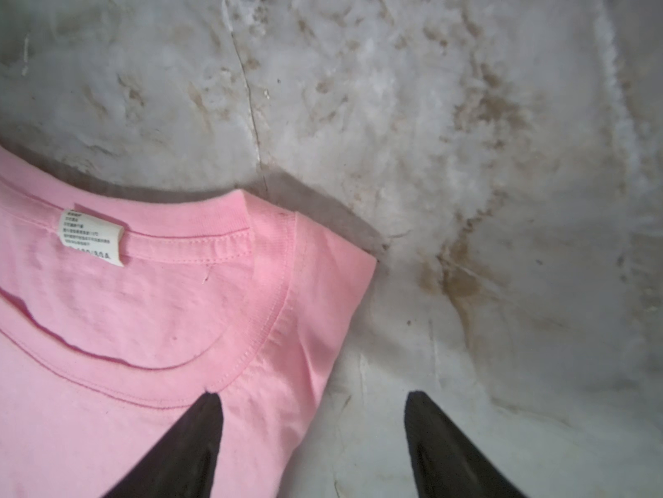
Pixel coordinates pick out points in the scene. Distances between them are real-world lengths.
The distance from point (476, 119) to point (240, 322) is 12.2 centimeters.
The distance between the lens and point (268, 343) is 12.6 centimeters.
Measured from the camera, the farther of point (296, 427) and point (476, 119) is point (296, 427).
The segment joining point (268, 343) and point (545, 268) has a length of 11.5 centimeters.
The range from the camera to point (634, 413) is 11.6 centimeters.
The 3D distance between point (296, 427) and point (291, 388) comes to 2.1 centimeters.
The camera sees point (240, 322) at a depth of 12.6 centimeters.
From the lens, point (545, 268) is about 10.9 centimeters away.
